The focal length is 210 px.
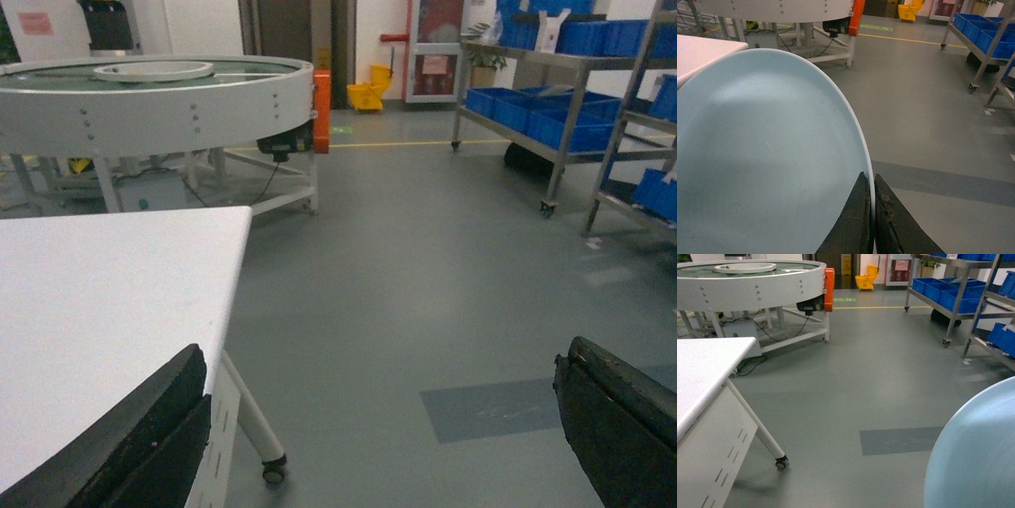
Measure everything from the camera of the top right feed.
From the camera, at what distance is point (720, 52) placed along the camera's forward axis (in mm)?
804

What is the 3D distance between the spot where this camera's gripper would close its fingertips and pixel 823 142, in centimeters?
3.4

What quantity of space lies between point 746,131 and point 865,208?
0.335 feet

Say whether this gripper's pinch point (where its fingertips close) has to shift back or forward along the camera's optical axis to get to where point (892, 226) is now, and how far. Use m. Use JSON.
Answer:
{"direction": "back", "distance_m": 0.034}

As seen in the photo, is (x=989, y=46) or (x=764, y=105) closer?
(x=764, y=105)

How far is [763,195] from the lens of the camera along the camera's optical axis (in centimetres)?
12.5

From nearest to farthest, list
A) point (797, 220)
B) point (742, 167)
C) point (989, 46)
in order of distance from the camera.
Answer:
1. point (797, 220)
2. point (742, 167)
3. point (989, 46)

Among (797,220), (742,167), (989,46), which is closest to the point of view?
(797,220)

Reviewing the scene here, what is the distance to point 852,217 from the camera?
7.0 centimetres

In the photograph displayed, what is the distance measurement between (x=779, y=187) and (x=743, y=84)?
0.074 m

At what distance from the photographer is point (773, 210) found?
0.120 m

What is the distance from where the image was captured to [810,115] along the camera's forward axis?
0.125 m

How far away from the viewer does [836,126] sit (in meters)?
0.116

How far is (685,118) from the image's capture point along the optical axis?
5.76 inches

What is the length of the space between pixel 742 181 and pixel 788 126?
45 mm

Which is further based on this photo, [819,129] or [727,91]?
[727,91]

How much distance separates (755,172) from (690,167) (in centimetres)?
5.0

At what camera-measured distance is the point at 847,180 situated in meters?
0.100

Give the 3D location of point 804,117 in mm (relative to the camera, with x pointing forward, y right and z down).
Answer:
(127, -27, -9)

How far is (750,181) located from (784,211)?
0.032 m

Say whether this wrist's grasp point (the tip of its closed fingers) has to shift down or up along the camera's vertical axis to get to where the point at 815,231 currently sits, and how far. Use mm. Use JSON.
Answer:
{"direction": "down", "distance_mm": 25}

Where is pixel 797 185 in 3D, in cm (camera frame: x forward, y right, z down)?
(12.0, -2.9, 3.0)

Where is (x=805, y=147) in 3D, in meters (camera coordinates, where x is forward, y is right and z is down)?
(0.124, -0.026, 0.009)

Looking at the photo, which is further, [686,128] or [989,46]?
[989,46]

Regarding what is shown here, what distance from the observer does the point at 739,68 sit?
0.138 m

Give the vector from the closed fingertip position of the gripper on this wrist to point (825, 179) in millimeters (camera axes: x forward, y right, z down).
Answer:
(13, -21, 3)
